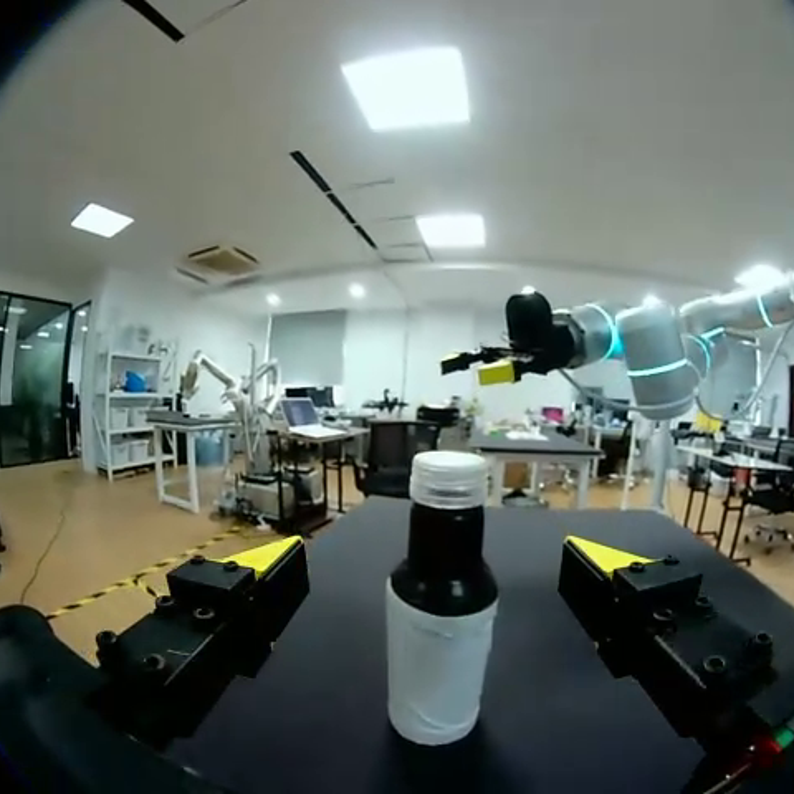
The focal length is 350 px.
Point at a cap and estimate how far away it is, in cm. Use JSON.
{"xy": [449, 478], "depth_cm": 15.1}
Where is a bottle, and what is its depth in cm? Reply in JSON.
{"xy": [442, 660], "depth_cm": 14.0}
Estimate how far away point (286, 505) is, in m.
2.118
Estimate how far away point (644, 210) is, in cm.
185.5
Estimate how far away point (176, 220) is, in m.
1.985
